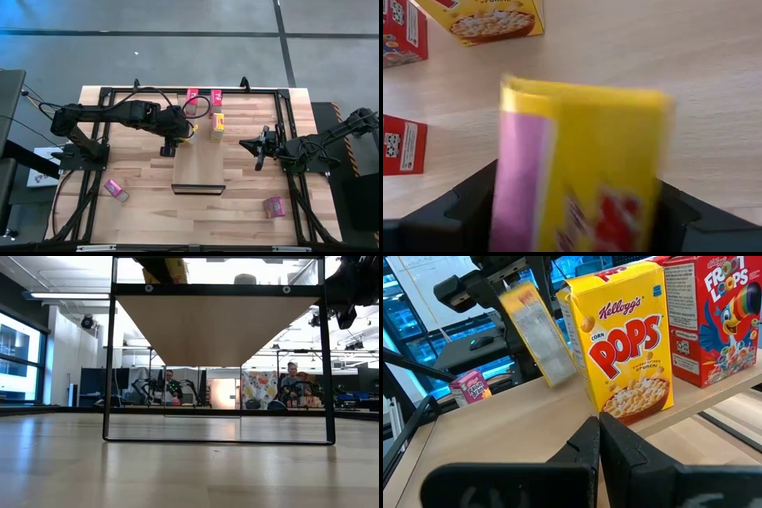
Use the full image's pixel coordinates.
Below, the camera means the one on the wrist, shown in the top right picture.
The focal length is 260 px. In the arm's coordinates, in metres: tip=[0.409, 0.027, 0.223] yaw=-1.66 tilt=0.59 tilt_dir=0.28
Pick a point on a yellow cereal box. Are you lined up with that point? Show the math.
Yellow cereal box: at (588, 178)
Where the gripper would land: (561, 171)
Error right in the image ≈ 0.013 m
Error up in the image ≈ -0.003 m
Image right, in the arm's axes = (cos(yaw), sin(yaw)) = (cos(-1.66), sin(-1.66)) = (-0.089, -0.996)
Image up, in the arm's axes = (-sin(yaw), cos(yaw)) = (0.996, -0.089)
Move = error right × image right + error up × image up = 0.013 × (-0.089, -0.996) + (-0.003) × (0.996, -0.089) = (-0.004, -0.013) m
Goal = tip + move = (0.409, 0.027) + (-0.004, -0.013) = (0.405, 0.014) m
Distance to move = √((-0.004)² + (-0.013)²) = 0.014 m
Lined up (within 0.02 m)? 0.014 < 0.02, so yes
